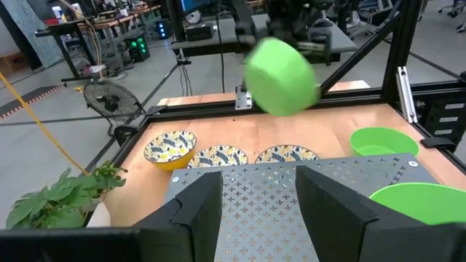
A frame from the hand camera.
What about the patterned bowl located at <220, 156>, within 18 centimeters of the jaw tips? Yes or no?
no

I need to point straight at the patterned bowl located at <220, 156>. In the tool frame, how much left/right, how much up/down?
left by 4.3 centimeters and down by 17.5 centimeters

